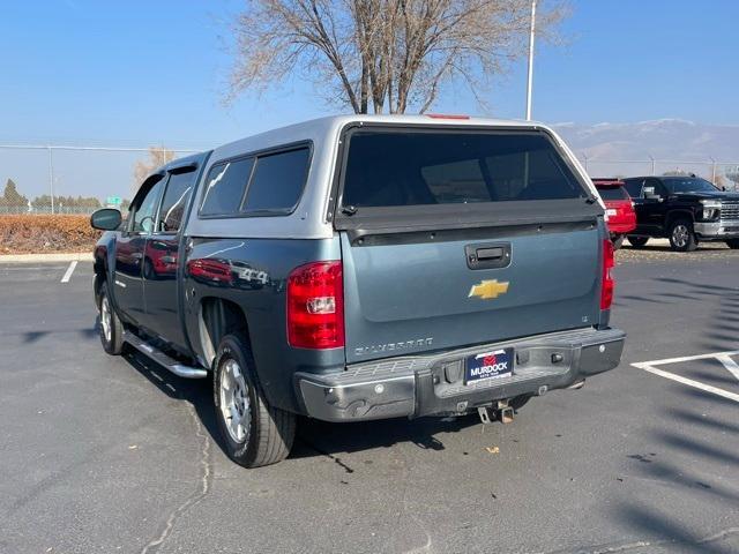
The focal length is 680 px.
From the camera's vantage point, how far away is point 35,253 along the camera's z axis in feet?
58.5

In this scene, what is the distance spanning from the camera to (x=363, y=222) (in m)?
3.40

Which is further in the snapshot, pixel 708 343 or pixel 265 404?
pixel 708 343

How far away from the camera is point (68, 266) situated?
51.6 feet

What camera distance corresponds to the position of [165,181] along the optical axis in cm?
580

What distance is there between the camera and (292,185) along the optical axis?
3811mm

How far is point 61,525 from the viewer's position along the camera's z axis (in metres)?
3.43

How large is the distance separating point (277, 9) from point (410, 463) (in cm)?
1419

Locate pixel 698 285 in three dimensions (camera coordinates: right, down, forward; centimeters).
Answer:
(546, 14, 1137)

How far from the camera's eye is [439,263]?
359 cm

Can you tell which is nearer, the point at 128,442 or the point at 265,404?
the point at 265,404

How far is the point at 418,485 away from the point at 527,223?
1.60 meters

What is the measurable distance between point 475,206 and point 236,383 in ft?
5.89

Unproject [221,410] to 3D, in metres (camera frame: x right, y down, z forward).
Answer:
(-0.95, 0.85, 4.36)

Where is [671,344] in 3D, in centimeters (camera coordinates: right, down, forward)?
(315, 71, 714)

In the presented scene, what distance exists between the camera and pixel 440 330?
12.0 feet

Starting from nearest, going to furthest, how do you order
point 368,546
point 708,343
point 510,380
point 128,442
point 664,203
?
point 368,546, point 510,380, point 128,442, point 708,343, point 664,203

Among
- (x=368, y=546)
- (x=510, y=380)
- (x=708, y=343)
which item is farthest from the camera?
(x=708, y=343)

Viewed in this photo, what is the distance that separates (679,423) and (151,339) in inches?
173

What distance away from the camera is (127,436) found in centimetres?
470

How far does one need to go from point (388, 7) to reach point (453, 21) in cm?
160

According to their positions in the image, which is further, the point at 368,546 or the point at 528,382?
the point at 528,382

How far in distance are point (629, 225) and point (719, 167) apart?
67.6 ft
